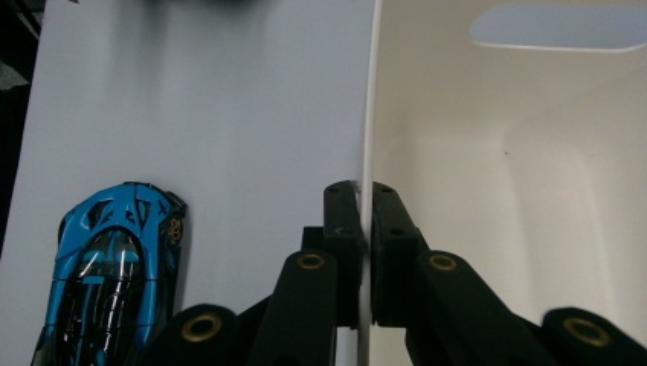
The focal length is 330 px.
The point at 585,241 sits 21.3 cm from the camera.
The photo places the point at 225,134 at a depth of 24.3 cm.
From the point at 429,270 to the point at 585,241 it is 20.6 cm.
Of the point at 473,119 and the point at 107,340, the camera is closer to the point at 107,340.
The point at 476,253 sits 21.1 cm from the camera.
The camera sees the point at 70,98 at a depth of 25.2 cm.
Between the point at 70,98 and the point at 473,119, the distance is 29.6 cm.
